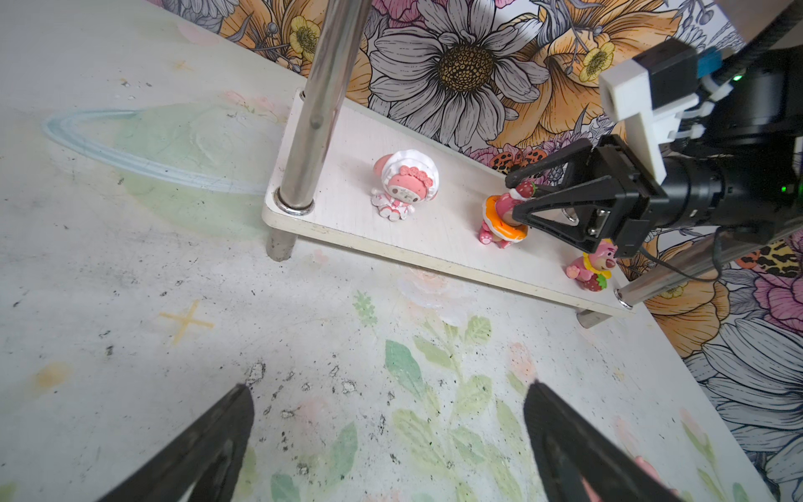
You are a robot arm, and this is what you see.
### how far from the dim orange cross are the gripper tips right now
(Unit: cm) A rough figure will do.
~18 cm

